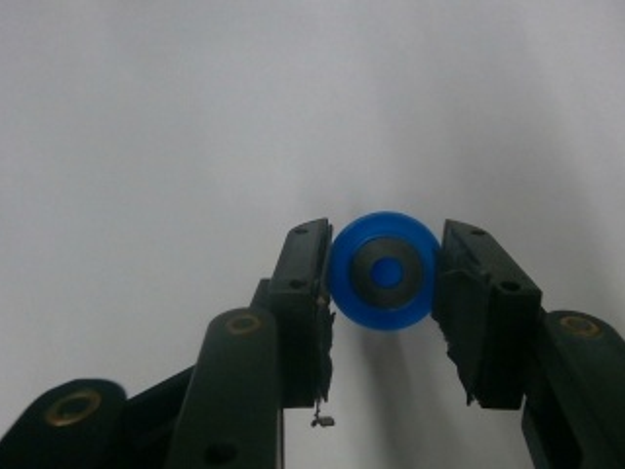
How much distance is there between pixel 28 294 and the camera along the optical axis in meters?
0.155

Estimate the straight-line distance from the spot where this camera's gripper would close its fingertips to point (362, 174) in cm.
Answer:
4.6

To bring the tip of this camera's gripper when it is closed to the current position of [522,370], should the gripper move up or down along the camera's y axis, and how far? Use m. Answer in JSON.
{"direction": "down", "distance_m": 0.018}

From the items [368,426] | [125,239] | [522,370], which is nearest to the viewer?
[522,370]

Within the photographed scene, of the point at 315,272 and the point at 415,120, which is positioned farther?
the point at 415,120

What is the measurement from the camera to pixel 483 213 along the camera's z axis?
0.463ft

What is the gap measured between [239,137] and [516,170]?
99mm

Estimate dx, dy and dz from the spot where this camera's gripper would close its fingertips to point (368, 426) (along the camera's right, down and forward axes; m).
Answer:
(0.001, 0.055, 0.022)

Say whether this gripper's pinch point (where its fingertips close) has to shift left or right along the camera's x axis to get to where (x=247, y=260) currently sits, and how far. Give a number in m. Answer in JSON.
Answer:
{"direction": "left", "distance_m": 0.039}

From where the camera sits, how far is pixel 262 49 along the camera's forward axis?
0.161 meters

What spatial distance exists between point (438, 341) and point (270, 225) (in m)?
0.068

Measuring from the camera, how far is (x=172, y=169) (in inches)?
6.18

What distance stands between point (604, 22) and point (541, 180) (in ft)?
0.220

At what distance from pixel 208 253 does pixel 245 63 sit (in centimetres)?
7.2

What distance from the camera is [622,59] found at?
145mm

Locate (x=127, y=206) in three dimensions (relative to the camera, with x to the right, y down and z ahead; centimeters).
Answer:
(-6.5, -1.0, 15.6)

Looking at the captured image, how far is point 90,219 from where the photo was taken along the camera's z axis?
0.157m

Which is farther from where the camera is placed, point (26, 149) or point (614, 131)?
point (26, 149)

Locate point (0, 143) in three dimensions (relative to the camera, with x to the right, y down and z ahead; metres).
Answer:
(-0.116, -0.034, 0.167)

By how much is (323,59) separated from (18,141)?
118mm

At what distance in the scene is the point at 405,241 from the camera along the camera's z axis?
0.086 m

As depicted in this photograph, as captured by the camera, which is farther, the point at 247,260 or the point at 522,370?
the point at 247,260

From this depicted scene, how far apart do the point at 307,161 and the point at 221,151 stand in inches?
1.24

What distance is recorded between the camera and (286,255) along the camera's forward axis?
87mm

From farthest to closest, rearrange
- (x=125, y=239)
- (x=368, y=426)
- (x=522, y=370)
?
(x=125, y=239) → (x=368, y=426) → (x=522, y=370)

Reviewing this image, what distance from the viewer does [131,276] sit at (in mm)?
152

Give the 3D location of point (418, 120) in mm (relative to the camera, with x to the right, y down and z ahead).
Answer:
(38, -41, 150)
